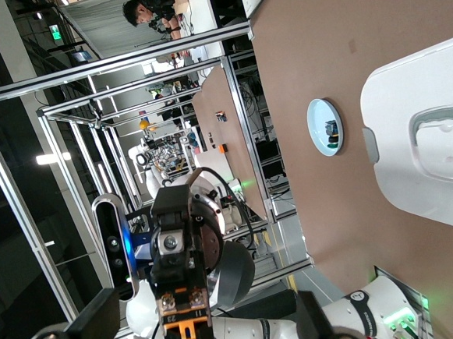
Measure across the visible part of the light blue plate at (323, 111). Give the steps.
Real size ~ 18.3 cm
Edge pixels: (317, 99), (333, 155)
Apparent size = sqrt((333 - 317)**2 + (155 - 99)**2) = 58 px
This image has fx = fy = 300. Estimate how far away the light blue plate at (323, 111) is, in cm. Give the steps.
Depth = focal length * real size / apparent size = 300 * 18.3 / 58 = 94.7 cm
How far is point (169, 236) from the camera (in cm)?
25.3
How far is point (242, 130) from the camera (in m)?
2.11
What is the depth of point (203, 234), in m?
0.32
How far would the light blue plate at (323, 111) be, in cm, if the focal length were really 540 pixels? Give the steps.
Depth = focal length * real size / apparent size = 540 * 18.3 / 58 = 170.4 cm
